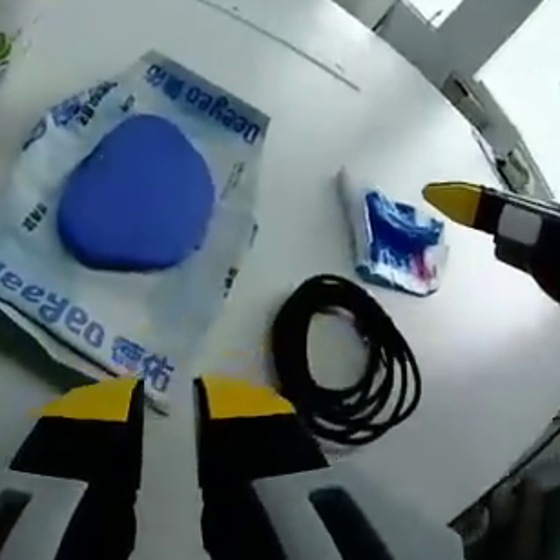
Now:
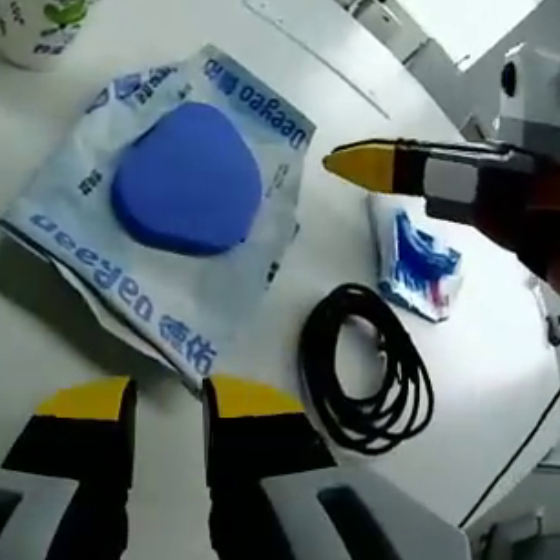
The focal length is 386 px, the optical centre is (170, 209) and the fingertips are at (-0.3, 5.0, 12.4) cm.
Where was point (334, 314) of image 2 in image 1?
[306, 308]
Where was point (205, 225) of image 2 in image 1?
[155, 240]
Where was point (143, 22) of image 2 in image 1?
[82, 38]
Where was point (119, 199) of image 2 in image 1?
[66, 229]
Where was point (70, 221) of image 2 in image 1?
[17, 259]
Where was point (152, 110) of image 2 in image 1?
[94, 130]
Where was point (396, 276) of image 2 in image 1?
[374, 257]
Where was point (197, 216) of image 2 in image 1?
[147, 232]
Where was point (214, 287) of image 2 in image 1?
[169, 301]
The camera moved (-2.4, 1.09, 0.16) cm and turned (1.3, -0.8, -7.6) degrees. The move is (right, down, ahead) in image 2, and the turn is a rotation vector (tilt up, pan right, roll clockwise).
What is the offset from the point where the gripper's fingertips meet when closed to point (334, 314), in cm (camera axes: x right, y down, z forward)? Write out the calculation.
Same point in image 1: (306, 308)
Lens distortion: too large to triangulate
Estimated depth ≈ 19.7 cm
Right of the camera ≈ 9.2 cm
Down from the camera ≈ 5.9 cm
Offset = (right, down, depth) - fingertips = (9.2, 5.9, 19.7) - (-0.3, 5.0, 12.4) = (9.5, 0.9, 7.3) cm
Between the fingers? no
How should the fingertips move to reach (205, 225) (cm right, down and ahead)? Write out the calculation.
Same point in image 1: (155, 240)
Lens distortion: small
With the camera's turn undone = (155, 240) rotated by (-1.3, 0.8, 7.6) degrees = (156, 247)
Parallax in x = 156 - 205 = -49 px
Pixels from centre = 156 - 170 = -14 px
Depth = (focal length * move right - pixels from centre * move ahead) / parallax = (386 * (-2.4) - (-14) * 0.16) / (-49) = (-926.4 - (-2.24)) / (-49) = -924.16 / (-49) = 18.9 cm
Right of the camera = (x - centre x) * depth / focal length = (205 - 170) * 18.9 / 386 = 1.7 cm
Down from the camera = (y - centre y) * depth / focal length = (225 - 209) * 18.9 / 386 = 0.8 cm
Offset = (right, down, depth) - fingertips = (1.7, 0.8, 18.9) - (-0.3, 5.0, 12.4) = (2.0, -4.2, 6.5) cm
Between the fingers? no
